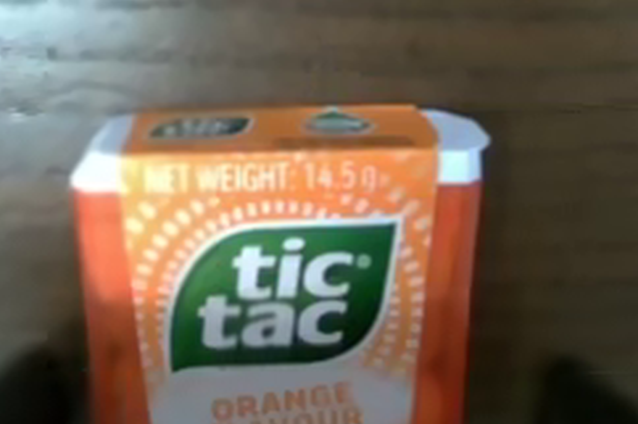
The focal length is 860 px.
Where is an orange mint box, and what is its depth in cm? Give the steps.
Position in the image: (275, 217)
Endpoints: (88, 333), (465, 333)
Span in pixels = 465 − 88 = 377 px
True span ≈ 3.6 cm
Depth = focal length × true span / span in pixels = 860 × 3.6 / 377 = 8.2 cm
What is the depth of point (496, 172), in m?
0.095
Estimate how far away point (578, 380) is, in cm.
9.1
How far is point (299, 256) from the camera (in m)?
0.078
